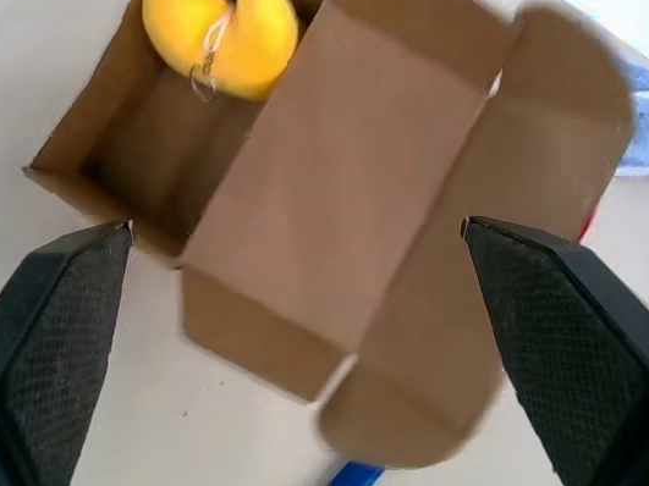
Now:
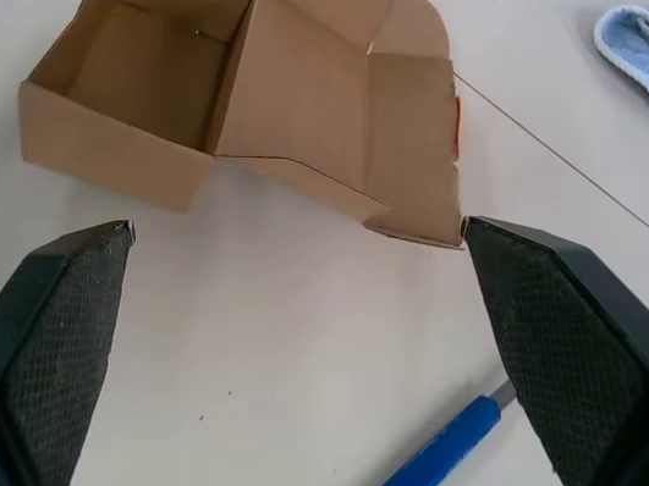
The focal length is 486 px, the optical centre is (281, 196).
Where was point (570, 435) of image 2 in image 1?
on the gripper
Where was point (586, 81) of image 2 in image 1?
hidden
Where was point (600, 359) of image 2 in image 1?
on the gripper
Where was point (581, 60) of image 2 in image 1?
hidden
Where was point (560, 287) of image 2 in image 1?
on the gripper
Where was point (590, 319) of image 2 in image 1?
on the gripper
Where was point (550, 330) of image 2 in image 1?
on the gripper
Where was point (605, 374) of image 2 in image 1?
on the gripper
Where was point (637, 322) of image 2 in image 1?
on the gripper
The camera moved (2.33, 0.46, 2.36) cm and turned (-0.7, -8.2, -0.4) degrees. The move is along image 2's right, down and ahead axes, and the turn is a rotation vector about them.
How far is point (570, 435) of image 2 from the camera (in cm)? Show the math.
Same point in image 1: it moves with the camera, so can't triangulate
Depth by eye ≈ 6.7 cm
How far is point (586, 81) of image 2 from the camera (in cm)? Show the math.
Same point in image 1: hidden, so can't triangulate
Depth by eye ≈ 41.7 cm
